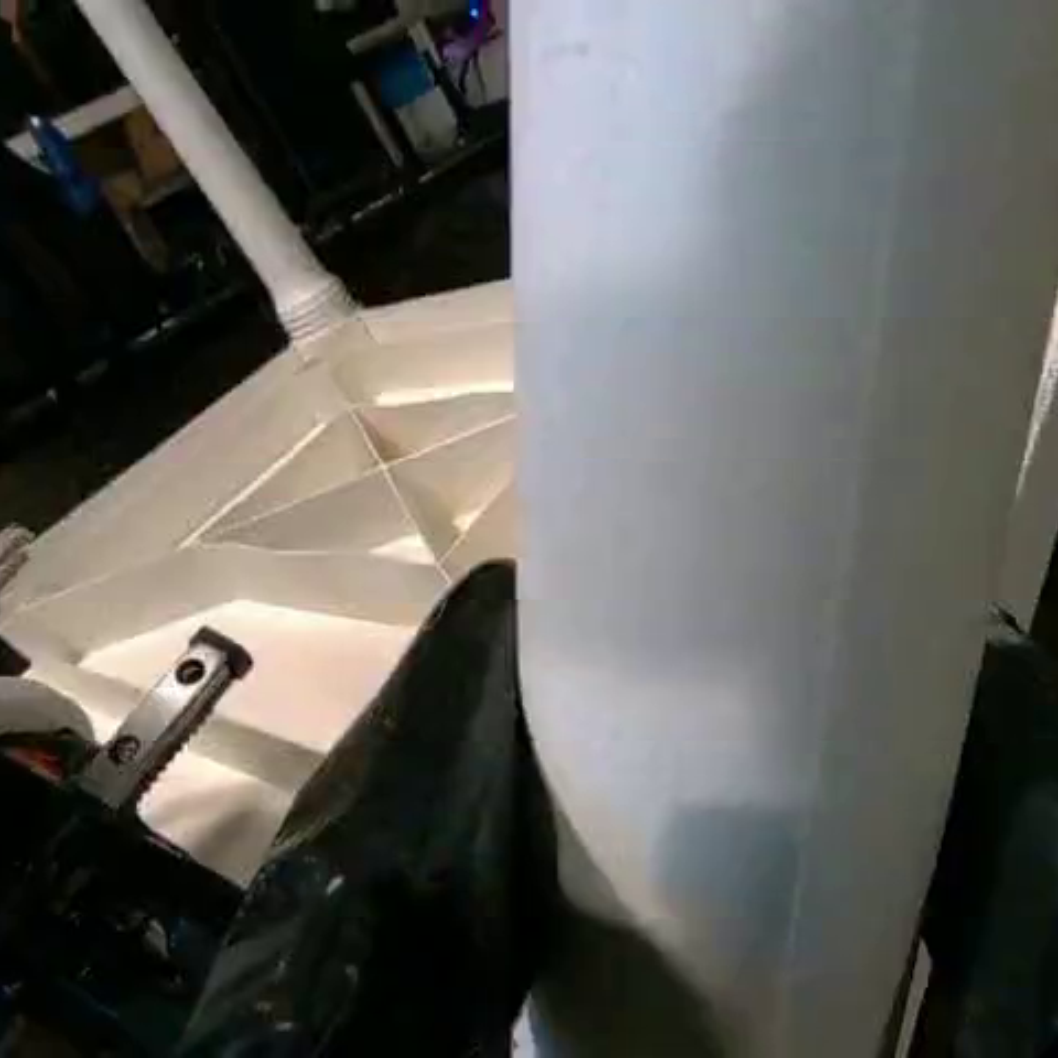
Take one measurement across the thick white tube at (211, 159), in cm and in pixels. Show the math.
Real size ≈ 3.7 cm
Edge pixels: (190, 173), (237, 143)
Apparent size = sqrt((237 - 190)^2 + (173 - 143)^2) = 56 px
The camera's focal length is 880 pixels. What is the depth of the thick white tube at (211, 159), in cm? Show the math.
Distance from the camera = focal length * real size / apparent size = 880 * 3.7 / 56 = 58.1 cm
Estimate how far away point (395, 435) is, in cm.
47.9
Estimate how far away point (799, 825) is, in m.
0.062
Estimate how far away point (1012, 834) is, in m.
0.066
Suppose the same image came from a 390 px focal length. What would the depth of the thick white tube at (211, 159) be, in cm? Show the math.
Distance from the camera = focal length * real size / apparent size = 390 * 3.7 / 56 = 25.8 cm
